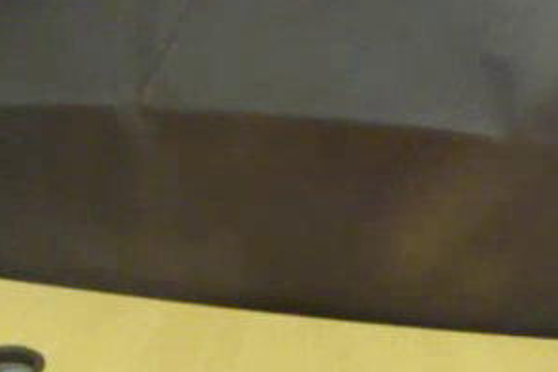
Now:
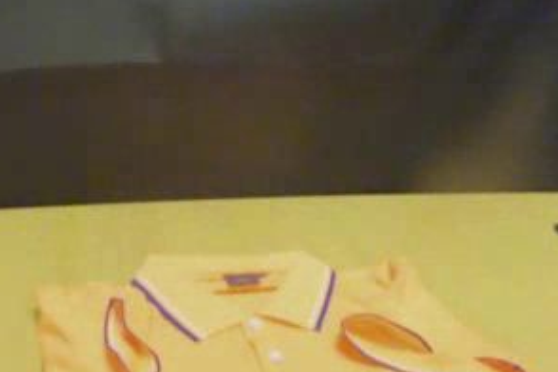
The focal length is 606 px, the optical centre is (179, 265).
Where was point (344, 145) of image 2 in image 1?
out of view
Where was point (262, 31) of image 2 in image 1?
out of view
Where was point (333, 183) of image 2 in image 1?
out of view
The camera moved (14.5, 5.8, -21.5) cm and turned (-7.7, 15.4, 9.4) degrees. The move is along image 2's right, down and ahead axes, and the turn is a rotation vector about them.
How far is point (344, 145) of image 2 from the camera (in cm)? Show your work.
In image 1: out of view, so can't triangulate
Depth ≈ 77.9 cm
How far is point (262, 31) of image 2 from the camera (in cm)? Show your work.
In image 1: out of view, so can't triangulate
Depth ≈ 69.1 cm
